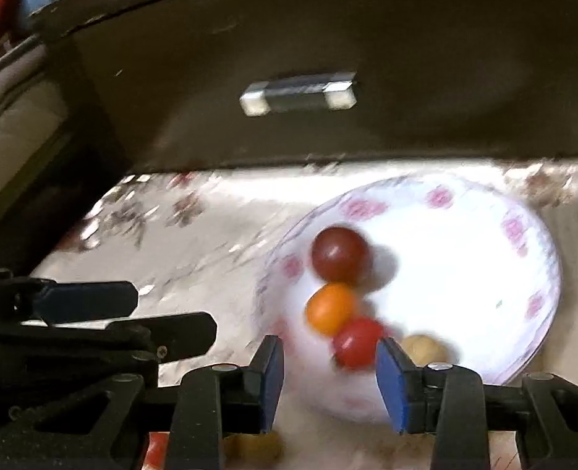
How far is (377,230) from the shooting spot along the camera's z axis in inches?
12.13

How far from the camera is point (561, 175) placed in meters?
0.288

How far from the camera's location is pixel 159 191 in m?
0.443

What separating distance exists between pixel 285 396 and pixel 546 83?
264 mm

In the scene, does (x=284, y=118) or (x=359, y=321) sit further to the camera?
(x=284, y=118)

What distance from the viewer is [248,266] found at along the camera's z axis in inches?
13.45

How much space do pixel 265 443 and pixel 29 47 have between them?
0.453 meters

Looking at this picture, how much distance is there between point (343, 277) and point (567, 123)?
0.195m

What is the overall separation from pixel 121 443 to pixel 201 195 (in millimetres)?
360

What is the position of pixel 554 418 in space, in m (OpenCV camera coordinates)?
(0.045, 0.032, 0.064)

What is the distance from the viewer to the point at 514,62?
26.2cm

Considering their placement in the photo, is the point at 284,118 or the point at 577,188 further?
the point at 284,118

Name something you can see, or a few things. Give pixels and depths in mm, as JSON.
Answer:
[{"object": "tan fruit", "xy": [260, 447], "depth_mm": 221}]

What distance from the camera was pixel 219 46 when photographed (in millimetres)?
334

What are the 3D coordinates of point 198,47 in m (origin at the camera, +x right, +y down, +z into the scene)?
(-0.075, -0.150, 0.341)

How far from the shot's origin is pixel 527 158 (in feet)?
1.003

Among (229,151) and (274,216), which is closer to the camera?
(274,216)

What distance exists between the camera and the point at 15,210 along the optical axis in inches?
16.25
